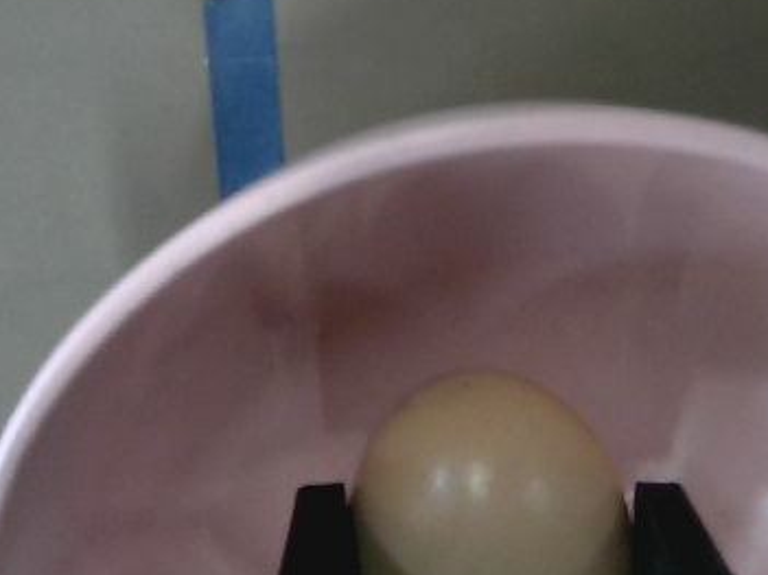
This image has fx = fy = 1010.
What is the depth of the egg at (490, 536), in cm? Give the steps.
True span: about 3.8 cm
Endpoints: (357, 536), (626, 536)
Apparent span = 626 - 357 = 269 px
Distance = focal length * true span / apparent span = 1010 * 3.8 / 269 = 14.3 cm
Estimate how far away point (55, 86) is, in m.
0.151
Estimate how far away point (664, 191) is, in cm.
12.6
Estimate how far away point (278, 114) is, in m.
0.154
